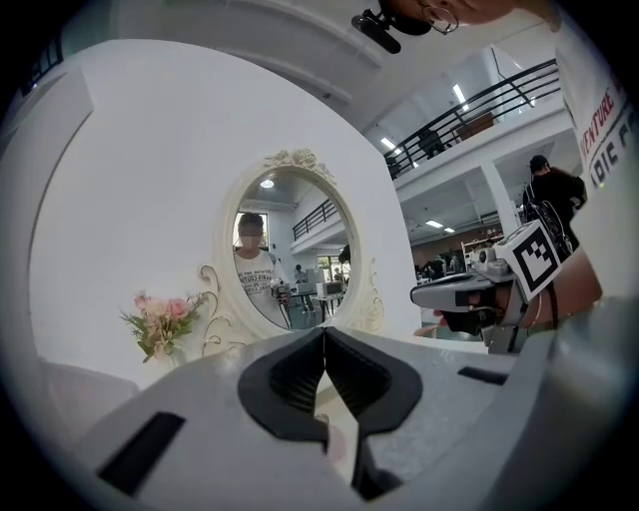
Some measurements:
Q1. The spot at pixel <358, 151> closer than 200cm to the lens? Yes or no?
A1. yes

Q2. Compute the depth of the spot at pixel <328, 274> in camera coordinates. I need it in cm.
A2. 55.8

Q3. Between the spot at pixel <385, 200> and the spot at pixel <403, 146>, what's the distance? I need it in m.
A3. 3.004

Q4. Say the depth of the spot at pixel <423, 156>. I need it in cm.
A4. 245.4

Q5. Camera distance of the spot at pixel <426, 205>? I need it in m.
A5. 3.185

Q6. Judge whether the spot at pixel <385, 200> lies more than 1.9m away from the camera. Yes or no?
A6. no

